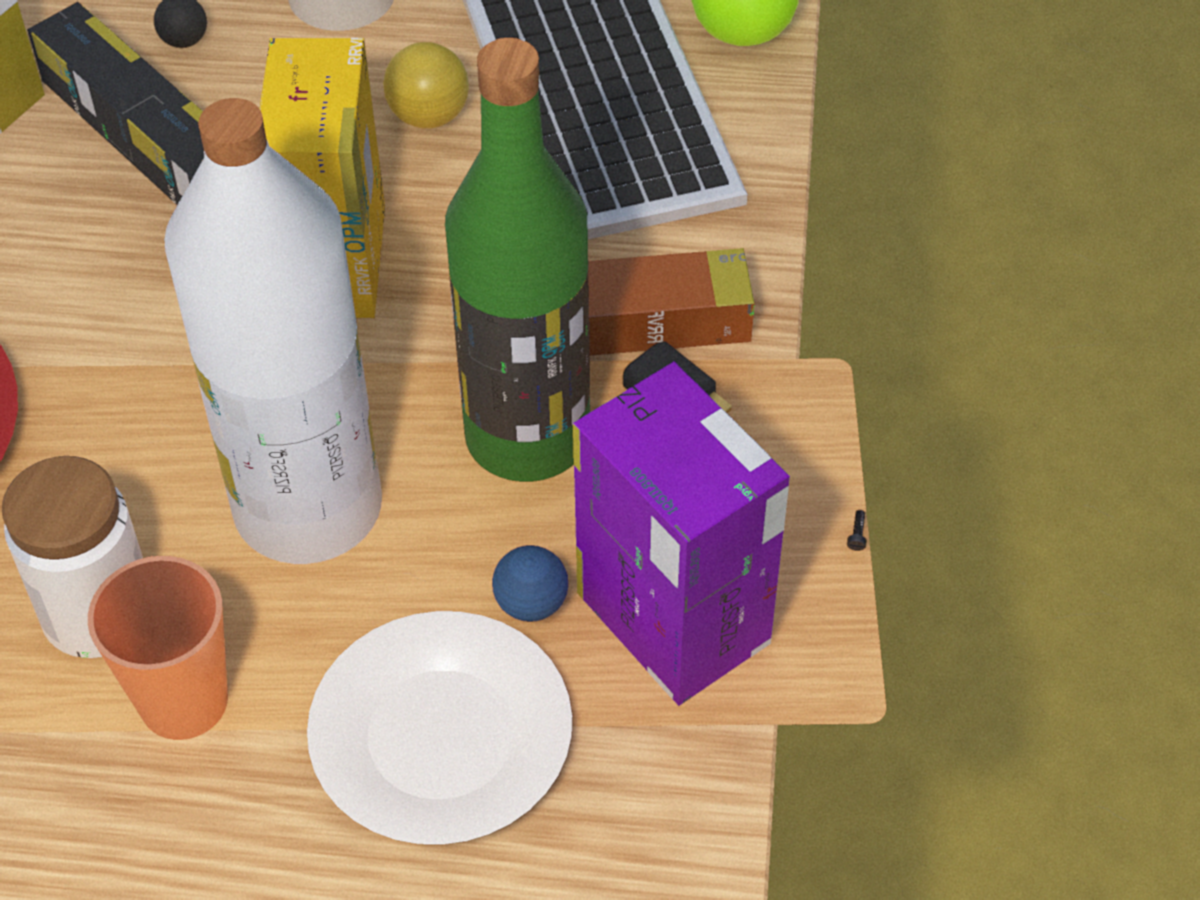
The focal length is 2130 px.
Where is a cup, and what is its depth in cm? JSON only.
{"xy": [161, 630], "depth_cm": 115.6}
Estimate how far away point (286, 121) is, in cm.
123.0
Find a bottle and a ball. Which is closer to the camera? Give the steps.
Bottle: pixel (274, 343), depth ≈ 106.6 cm
Ball: pixel (180, 22), depth ≈ 145.2 cm
Compare the depths: 106.6 < 145.2
Closer: bottle
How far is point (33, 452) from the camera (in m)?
1.273
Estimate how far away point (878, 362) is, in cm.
235.1
